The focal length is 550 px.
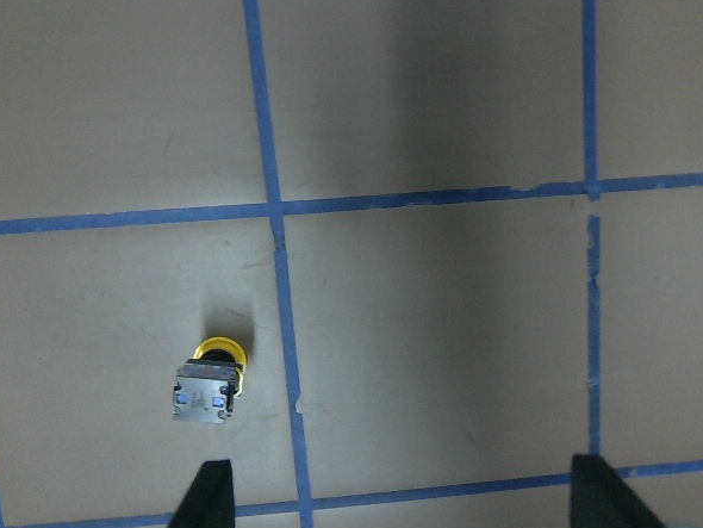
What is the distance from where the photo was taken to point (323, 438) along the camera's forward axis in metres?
0.438

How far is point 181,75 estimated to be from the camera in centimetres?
38.8

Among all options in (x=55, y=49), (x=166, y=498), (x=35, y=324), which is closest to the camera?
(x=55, y=49)

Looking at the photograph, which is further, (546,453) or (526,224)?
(546,453)

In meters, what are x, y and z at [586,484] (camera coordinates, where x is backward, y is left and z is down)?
(-0.133, -0.057, 0.054)

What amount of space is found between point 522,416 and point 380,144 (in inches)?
9.63

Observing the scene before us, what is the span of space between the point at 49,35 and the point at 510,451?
0.462 meters

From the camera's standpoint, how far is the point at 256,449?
1.432ft

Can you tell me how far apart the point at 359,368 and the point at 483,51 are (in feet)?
0.829

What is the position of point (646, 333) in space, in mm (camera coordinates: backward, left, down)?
(-440, -236, 55)

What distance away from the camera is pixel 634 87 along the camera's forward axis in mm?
409

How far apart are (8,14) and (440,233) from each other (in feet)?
1.099

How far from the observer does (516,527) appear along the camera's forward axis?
0.461m

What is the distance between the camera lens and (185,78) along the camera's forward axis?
0.389m

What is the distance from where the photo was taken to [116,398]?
42.3 centimetres

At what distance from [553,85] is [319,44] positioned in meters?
0.172

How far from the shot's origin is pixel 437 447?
445mm

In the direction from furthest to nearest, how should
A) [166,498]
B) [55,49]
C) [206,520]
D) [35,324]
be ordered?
[166,498], [35,324], [55,49], [206,520]

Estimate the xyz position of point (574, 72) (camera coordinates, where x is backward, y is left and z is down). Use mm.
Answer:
(-404, -163, -140)

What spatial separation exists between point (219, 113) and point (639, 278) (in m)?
0.343

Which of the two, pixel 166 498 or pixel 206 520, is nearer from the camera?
pixel 206 520

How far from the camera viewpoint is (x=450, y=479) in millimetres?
451

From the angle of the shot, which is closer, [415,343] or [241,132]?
[241,132]
